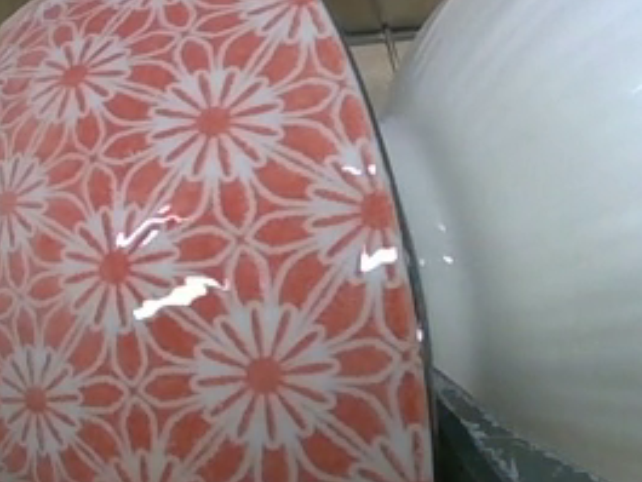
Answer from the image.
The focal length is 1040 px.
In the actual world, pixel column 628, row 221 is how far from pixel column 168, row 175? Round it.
My estimate is 0.06 metres.
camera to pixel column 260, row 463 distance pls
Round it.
Around 0.10 metres.
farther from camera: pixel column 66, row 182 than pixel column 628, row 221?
no
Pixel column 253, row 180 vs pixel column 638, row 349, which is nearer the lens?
Pixel column 253, row 180 is closer.
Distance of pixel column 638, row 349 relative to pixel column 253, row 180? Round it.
The distance is about 0.06 metres.
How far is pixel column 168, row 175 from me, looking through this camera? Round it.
Somewhere near 0.10 metres.
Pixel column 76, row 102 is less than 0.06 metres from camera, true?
no
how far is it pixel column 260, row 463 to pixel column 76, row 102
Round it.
Just about 0.04 metres.
